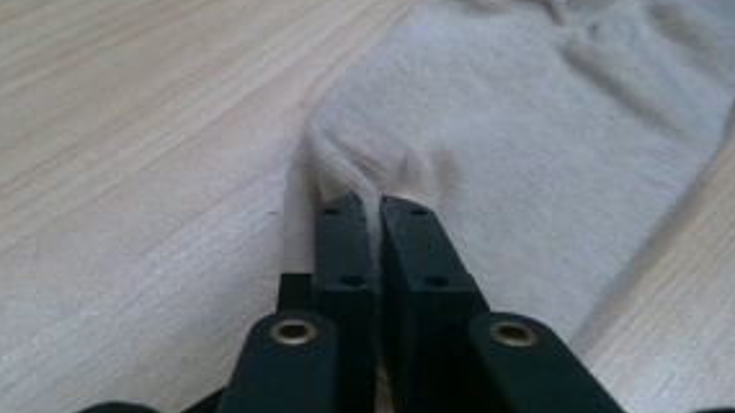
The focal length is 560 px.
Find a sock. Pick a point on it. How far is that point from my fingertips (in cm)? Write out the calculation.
Where the fingertips would meet: at (365, 244), depth ≈ 11.2 cm
Sock: at (529, 114), depth ≈ 13.6 cm
Forward = object depth - fingertip depth = 13.6 - 11.2 = 2.4 cm
Right of the fingertips ≈ 4.2 cm
Down from the fingertips ≈ -3.0 cm
Straight-line distance = √(forward² + right² + down²) = √(2.4² + 4.2² + (-3.0)²) = 5.7 cm
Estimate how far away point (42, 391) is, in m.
0.11
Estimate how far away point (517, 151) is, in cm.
12.5
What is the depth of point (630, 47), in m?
0.15
